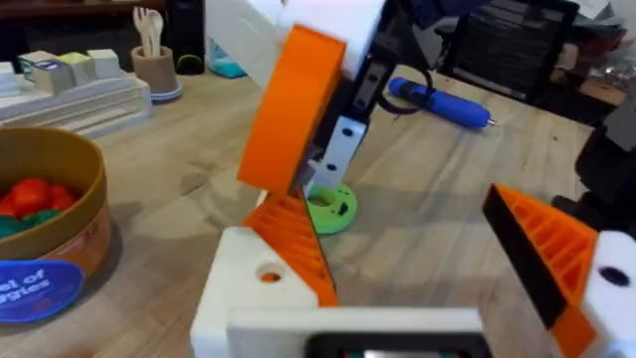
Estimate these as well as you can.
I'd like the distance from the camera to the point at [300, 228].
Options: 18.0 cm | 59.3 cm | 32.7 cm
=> 18.0 cm
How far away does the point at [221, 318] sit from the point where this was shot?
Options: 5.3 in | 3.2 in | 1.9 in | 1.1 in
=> 5.3 in
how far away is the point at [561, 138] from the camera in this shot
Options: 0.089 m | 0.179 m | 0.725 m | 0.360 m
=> 0.725 m
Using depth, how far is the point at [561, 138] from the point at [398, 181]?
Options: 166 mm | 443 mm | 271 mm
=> 443 mm
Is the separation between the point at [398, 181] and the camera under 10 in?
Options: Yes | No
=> No
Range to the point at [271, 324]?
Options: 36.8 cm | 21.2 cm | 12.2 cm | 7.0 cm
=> 12.2 cm
